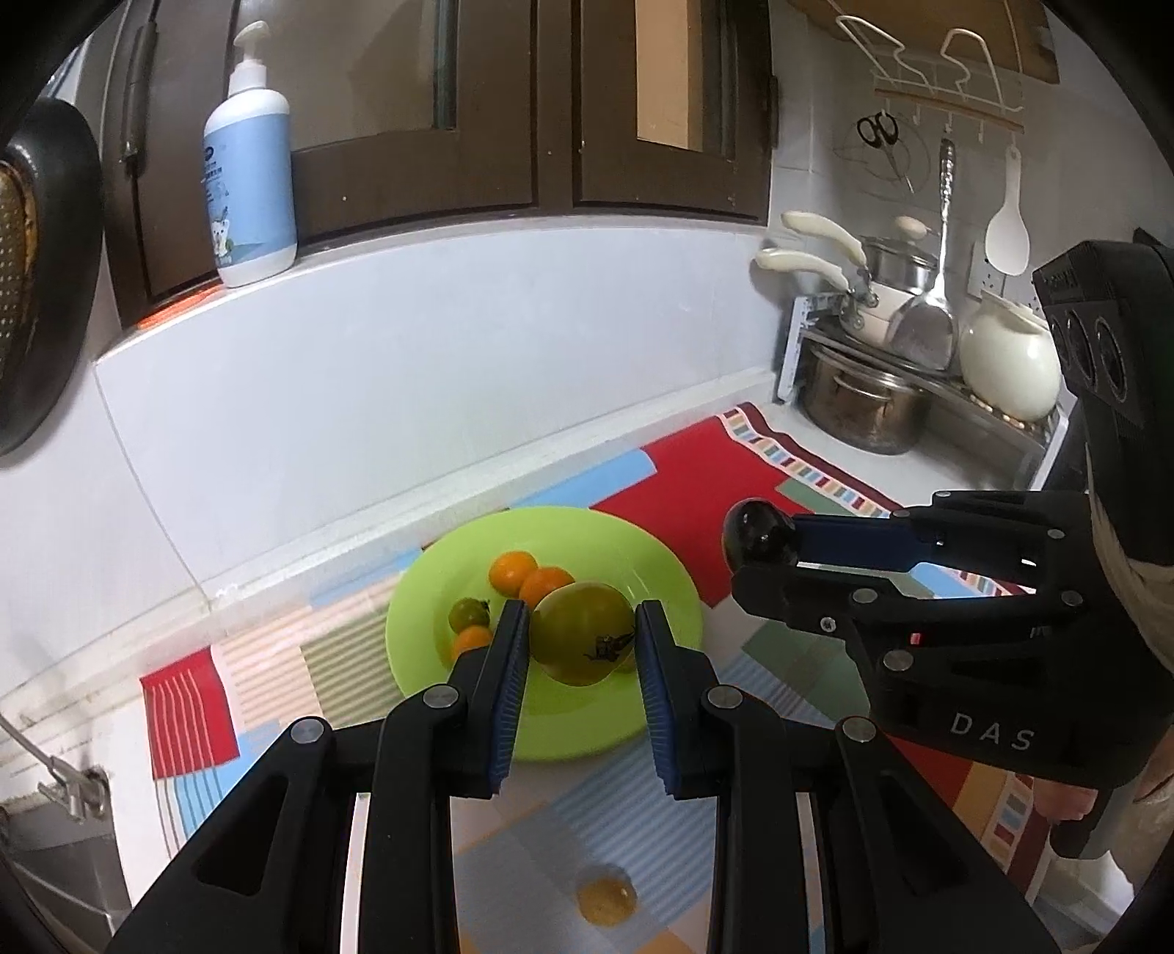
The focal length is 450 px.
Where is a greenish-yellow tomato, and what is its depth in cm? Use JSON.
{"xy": [584, 632], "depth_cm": 10.7}
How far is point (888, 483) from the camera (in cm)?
45.3
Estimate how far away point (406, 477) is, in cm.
33.3
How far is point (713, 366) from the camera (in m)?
0.511
